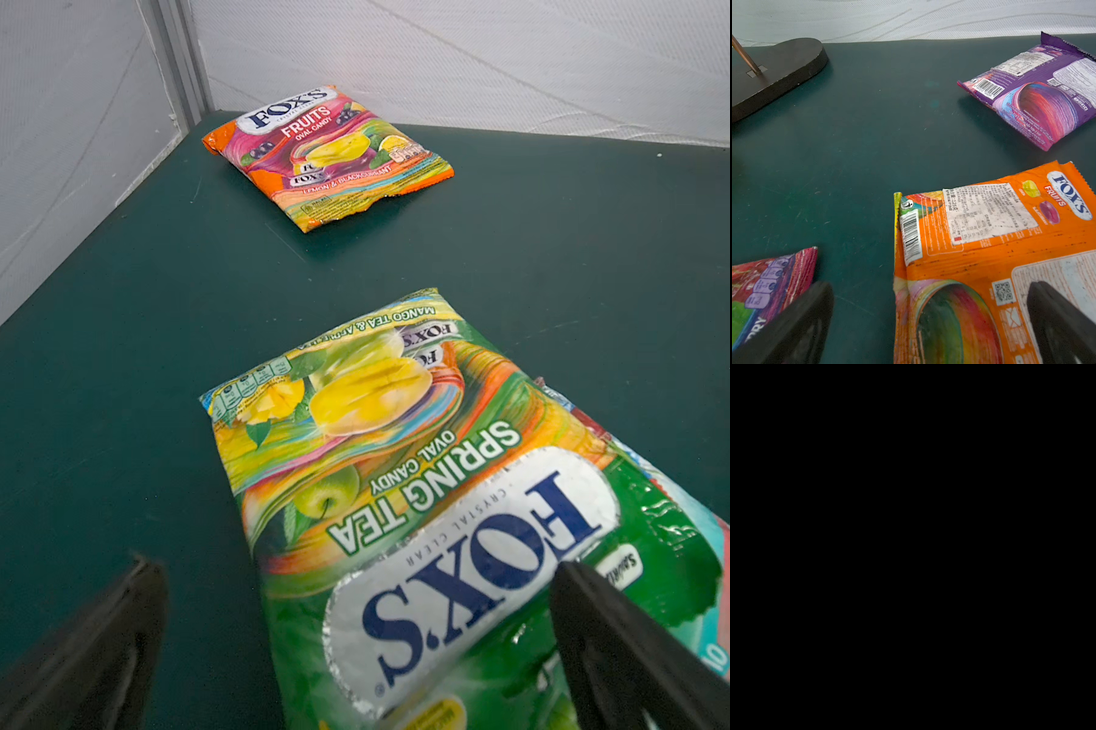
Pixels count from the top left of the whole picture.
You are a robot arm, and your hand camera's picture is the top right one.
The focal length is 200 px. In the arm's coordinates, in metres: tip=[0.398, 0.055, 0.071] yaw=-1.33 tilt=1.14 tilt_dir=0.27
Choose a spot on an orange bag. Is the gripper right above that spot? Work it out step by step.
Orange bag: pixel (1022, 240)
Going straight down, the gripper lands at: (932, 306)
Error right in the image ≈ 0.063 m
Error up in the image ≈ 0.037 m
Image right, in the arm's axes = (cos(yaw), sin(yaw)) = (cos(-1.33), sin(-1.33)) = (0.238, -0.971)
Image up, in the arm's axes = (-sin(yaw), cos(yaw)) = (0.971, 0.238)
Move = error right · image right + error up · image up = 0.063 · (0.238, -0.971) + 0.037 · (0.971, 0.238) = (0.051, -0.052) m
Goal = tip + move = (0.398, 0.055) + (0.051, -0.052) = (0.449, 0.003) m
Length of the move = √(0.051² + (-0.052)²) = 0.073 m
Lined up (within 0.02 m)? 0.073 ≥ 0.02, so no
